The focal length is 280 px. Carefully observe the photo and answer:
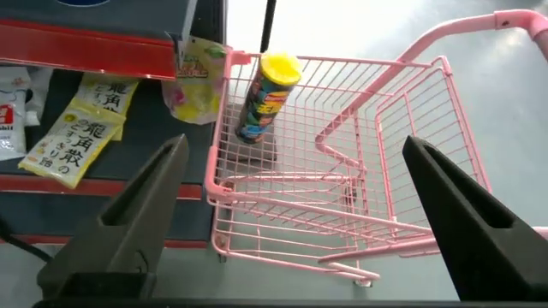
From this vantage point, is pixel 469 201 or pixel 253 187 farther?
pixel 253 187

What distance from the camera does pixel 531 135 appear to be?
5.514ft

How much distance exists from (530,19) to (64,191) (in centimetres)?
97.0

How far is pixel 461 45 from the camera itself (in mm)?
1932

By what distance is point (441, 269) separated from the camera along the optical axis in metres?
1.197

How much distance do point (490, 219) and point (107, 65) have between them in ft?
1.038

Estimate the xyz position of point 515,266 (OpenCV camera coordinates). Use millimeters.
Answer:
(55, 25, 64)

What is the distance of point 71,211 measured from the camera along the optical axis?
929 mm

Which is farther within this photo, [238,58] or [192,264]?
[192,264]

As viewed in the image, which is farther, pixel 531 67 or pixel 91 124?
pixel 531 67

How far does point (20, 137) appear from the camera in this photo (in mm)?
597

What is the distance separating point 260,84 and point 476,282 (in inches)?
15.60

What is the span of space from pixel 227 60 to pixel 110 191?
15.27 inches

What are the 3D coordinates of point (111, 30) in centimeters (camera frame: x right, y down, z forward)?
(-14.7, -11.4, 25.8)

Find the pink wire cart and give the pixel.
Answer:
(360, 62)

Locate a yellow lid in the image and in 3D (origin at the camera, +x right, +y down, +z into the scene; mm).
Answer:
(280, 68), at (13, -132, 427)

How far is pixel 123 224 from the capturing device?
77mm

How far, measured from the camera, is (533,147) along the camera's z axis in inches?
64.63

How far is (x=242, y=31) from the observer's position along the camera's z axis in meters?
1.639
